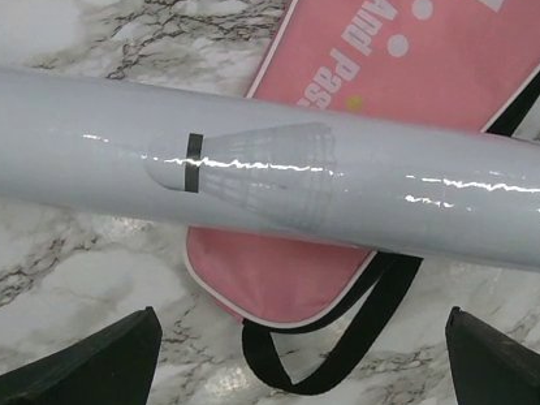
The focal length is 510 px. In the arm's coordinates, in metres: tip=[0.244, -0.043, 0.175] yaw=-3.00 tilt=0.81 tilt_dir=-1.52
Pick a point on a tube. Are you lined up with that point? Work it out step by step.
Tube: at (294, 163)
Where the gripper would land, going straight down: (289, 276)
Gap right in the picture ≈ 0.001 m
Gap up in the picture ≈ 0.055 m
Picture right, in the arm's axes = (cos(yaw), sin(yaw)) = (cos(-3.00), sin(-3.00)) = (-0.990, -0.141)
Picture up, in the arm's axes = (-sin(yaw), cos(yaw)) = (0.141, -0.990)
Move = gap right · picture right + gap up · picture up = 0.001 · (-0.990, -0.141) + 0.055 · (0.141, -0.990) = (0.007, -0.055) m
Goal = tip + move = (0.244, -0.043) + (0.007, -0.055) = (0.251, -0.098) m
Length of the move = √(0.007² + (-0.055)²) = 0.055 m
Lined up (within 0.02 m)? 0.055 ≥ 0.02, so no
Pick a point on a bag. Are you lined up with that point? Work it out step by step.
Bag: at (450, 33)
Where the gripper would land, going straight down: (289, 276)
Gap right in the picture ≈ 0.091 m
Gap up in the picture ≈ 0.136 m
Picture right, in the arm's axes = (cos(yaw), sin(yaw)) = (cos(-3.00), sin(-3.00)) = (-0.990, -0.141)
Picture up, in the arm's axes = (-sin(yaw), cos(yaw)) = (0.141, -0.990)
Move = gap right · picture right + gap up · picture up = 0.091 · (-0.990, -0.141) + 0.136 · (0.141, -0.990) = (-0.071, -0.147) m
Goal = tip + move = (0.244, -0.043) + (-0.071, -0.147) = (0.173, -0.190) m
Length of the move = √((-0.071)² + (-0.147)²) = 0.163 m
Lined up (within 0.02 m)? 0.163 ≥ 0.02, so no
